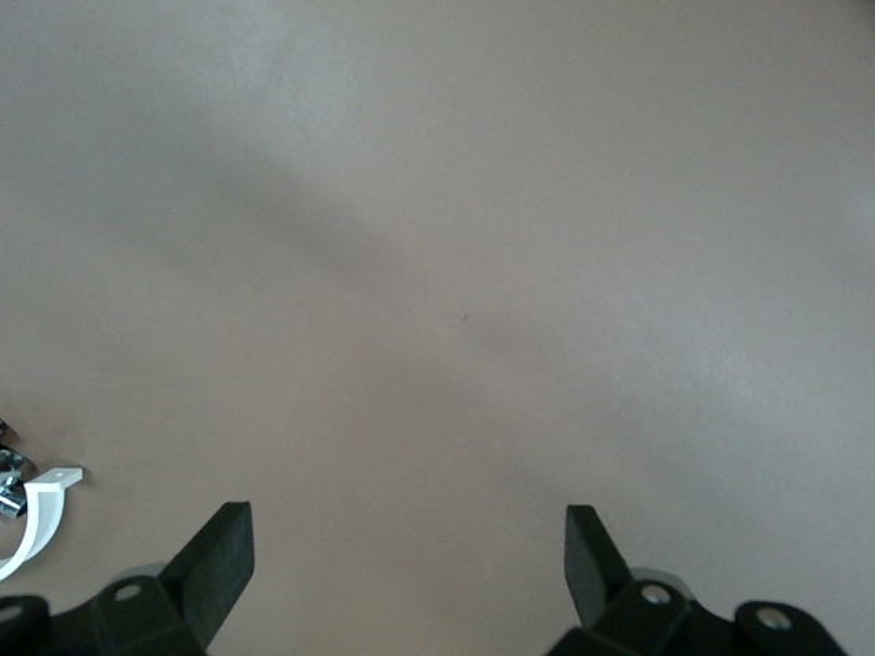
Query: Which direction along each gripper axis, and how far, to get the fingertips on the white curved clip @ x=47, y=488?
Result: Left 26.9 cm, down 6.5 cm, forward 20.2 cm.
